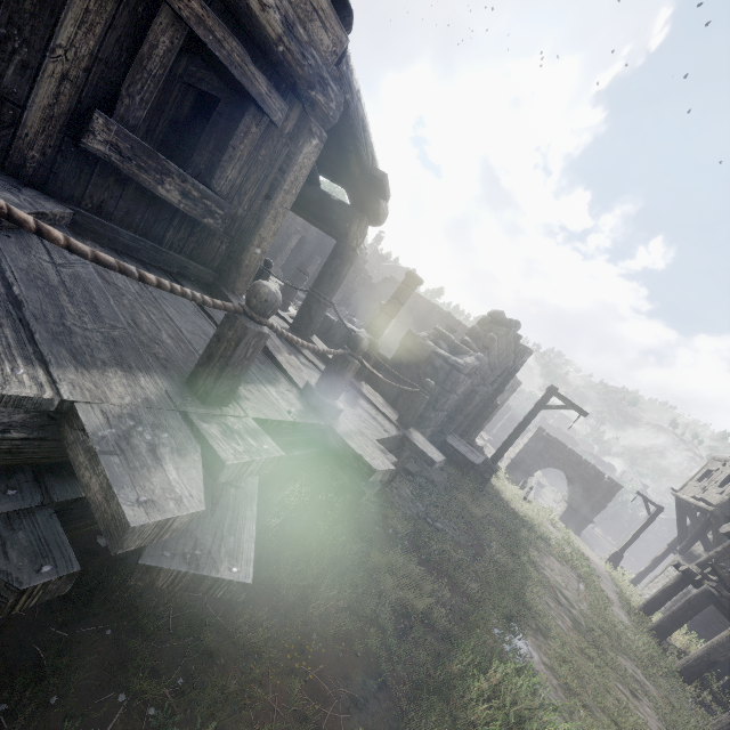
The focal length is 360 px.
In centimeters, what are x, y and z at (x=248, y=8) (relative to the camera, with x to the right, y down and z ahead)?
(-97, -294, 301)

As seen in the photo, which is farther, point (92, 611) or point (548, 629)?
point (548, 629)

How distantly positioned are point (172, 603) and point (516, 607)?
21.1ft

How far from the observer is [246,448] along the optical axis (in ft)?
6.37

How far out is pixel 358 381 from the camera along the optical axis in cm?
596

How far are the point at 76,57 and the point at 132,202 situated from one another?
3.29 feet

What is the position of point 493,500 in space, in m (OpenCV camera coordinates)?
(4.83, 5.09, 13.73)

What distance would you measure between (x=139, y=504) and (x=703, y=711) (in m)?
14.5

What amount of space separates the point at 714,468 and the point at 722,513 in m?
3.89

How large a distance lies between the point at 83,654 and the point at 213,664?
0.94m

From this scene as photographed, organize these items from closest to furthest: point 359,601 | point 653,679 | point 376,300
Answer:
1. point 359,601
2. point 653,679
3. point 376,300

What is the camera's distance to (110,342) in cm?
188

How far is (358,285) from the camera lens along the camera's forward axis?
41.0 metres

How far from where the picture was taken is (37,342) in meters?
1.53

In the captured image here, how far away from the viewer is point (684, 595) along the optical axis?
58.8 feet

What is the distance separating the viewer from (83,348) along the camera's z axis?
5.59ft

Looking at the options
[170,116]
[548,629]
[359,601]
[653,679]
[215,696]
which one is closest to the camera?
[215,696]

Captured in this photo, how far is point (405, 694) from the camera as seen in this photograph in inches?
150

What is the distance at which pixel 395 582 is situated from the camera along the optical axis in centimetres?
497

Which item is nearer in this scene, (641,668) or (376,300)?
(641,668)

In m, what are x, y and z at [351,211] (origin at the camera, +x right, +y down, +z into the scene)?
(-0.21, -2.47, 5.89)

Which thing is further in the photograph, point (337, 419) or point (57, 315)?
point (337, 419)

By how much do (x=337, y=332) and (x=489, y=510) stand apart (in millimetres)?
8099
